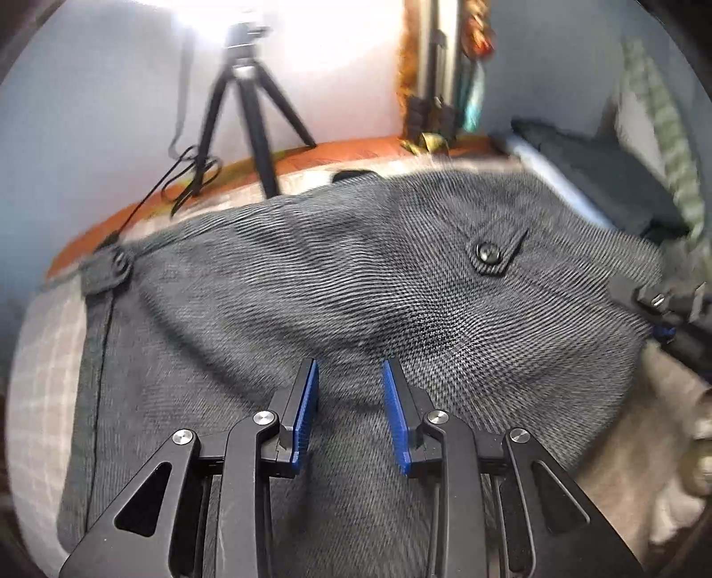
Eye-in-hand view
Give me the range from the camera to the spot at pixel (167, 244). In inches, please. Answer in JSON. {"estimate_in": 6.5}
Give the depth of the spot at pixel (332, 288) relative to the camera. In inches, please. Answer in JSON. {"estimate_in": 5.9}
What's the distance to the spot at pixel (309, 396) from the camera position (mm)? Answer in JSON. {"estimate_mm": 97}
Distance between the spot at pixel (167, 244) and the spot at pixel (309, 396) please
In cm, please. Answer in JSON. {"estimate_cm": 15.4}
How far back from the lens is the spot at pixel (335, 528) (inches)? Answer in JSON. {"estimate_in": 3.3}
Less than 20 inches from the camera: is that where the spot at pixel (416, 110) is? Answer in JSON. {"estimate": true}
